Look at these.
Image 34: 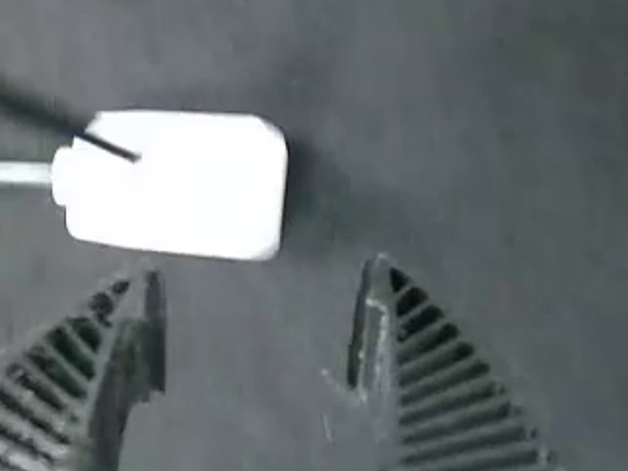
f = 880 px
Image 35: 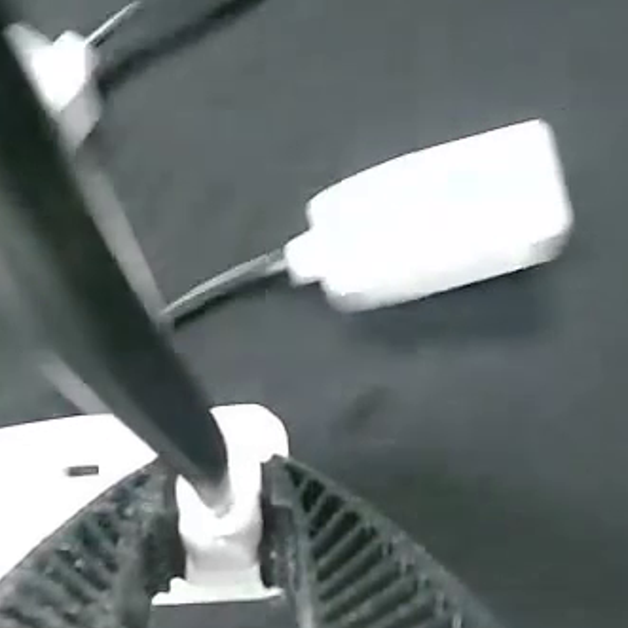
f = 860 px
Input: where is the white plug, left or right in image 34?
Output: left
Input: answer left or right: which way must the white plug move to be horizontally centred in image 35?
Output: left
